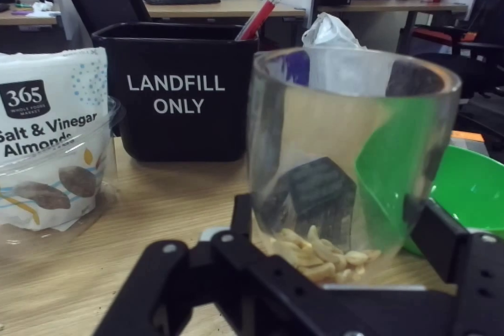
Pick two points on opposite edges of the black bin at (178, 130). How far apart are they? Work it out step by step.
Physical size ≈ 19.3 cm
Opposite edges: (174, 23), (174, 161)
Apparent size = 161 − 23 = 138 px
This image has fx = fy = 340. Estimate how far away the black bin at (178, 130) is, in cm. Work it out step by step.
Distance = focal length × physical size / apparent size = 340 × 19.3 / 138 = 47.6 cm
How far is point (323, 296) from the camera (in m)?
0.083
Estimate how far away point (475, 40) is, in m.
2.655
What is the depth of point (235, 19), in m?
1.899
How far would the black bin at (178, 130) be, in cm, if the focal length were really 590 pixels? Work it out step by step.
Distance = focal length × physical size / apparent size = 590 × 19.3 / 138 = 82.5 cm
